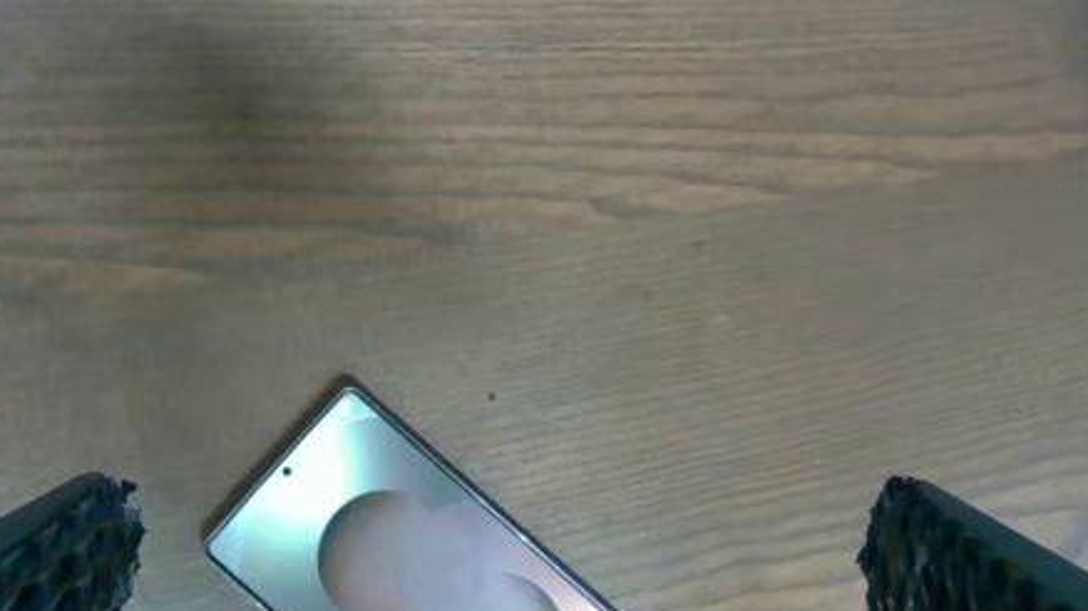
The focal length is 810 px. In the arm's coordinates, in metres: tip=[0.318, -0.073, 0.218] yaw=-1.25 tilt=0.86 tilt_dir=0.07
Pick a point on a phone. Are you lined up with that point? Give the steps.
Phone: at (371, 550)
Where the gripper would land if it went straight down: (340, 540)
Error right in the picture ≈ 0.011 m
Error up in the picture ≈ -0.004 m
Picture right, in the arm's axes = (cos(yaw), sin(yaw)) = (cos(-1.25), sin(-1.25)) = (0.315, -0.949)
Picture up, in the arm's axes = (-sin(yaw), cos(yaw)) = (0.949, 0.315)
Move = error right · picture right + error up · picture up = 0.011 · (0.315, -0.949) + (-0.004) · (0.949, 0.315) = (0.000, -0.012) m
New position = tip + move = (0.318, -0.073) + (0.000, -0.012) = (0.318, -0.085) m
Length of the move = √(0.000² + (-0.012)²) = 0.012 m
Lined up (within 0.02 m)? 0.012 < 0.02, so yes
